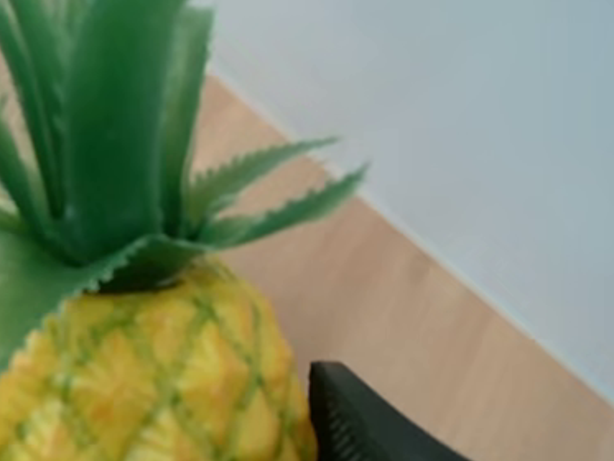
### depth of pixel x=504, y=246
(1) 0.326 m
(2) 0.653 m
(3) 1.307 m
(1) 0.326 m

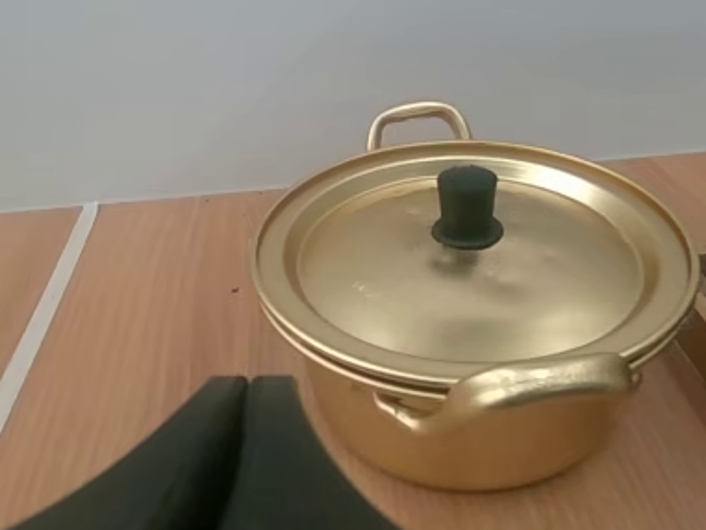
### depth of pixel x=297, y=19
(1) 0.433 m
(2) 0.273 m
(1) 0.433 m

